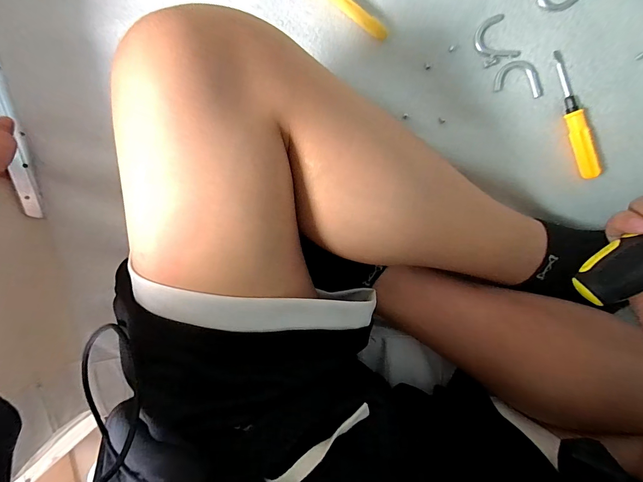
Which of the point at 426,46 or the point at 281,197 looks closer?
the point at 281,197

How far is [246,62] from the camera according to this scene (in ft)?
0.609

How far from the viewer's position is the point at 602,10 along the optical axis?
31.0cm

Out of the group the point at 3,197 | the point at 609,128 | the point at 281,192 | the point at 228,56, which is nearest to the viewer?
the point at 228,56

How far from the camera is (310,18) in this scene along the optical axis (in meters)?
0.338

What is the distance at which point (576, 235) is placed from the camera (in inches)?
13.30

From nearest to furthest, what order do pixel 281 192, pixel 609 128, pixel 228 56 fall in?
1. pixel 228 56
2. pixel 281 192
3. pixel 609 128

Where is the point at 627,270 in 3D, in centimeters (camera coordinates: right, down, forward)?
(19.2, 1.9, 20.0)

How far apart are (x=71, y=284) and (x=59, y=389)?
135mm

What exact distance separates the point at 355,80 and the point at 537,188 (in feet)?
0.730

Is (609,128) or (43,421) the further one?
(43,421)

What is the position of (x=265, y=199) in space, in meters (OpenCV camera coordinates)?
(-0.037, -0.027, 0.208)

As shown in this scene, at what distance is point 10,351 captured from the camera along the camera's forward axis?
36.5cm

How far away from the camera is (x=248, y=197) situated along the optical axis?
202 millimetres

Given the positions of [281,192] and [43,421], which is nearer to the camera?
[281,192]

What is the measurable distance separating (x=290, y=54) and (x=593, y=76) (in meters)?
0.319

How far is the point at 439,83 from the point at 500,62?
63 millimetres

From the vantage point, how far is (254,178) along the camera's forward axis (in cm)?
20.0

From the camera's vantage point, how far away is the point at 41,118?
0.392 metres

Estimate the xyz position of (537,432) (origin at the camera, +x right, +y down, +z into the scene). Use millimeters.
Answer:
(191, 170, 282)

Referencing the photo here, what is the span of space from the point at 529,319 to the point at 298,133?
0.247m

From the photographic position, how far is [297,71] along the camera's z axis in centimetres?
20.3

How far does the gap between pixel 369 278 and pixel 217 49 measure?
0.229 metres
